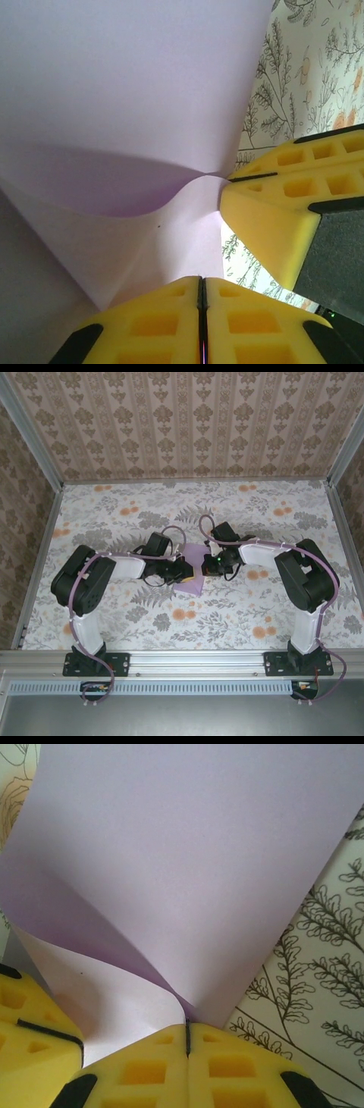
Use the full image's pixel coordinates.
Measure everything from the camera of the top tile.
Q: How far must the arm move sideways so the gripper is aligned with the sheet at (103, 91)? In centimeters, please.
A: 2.3 cm left, approximately.
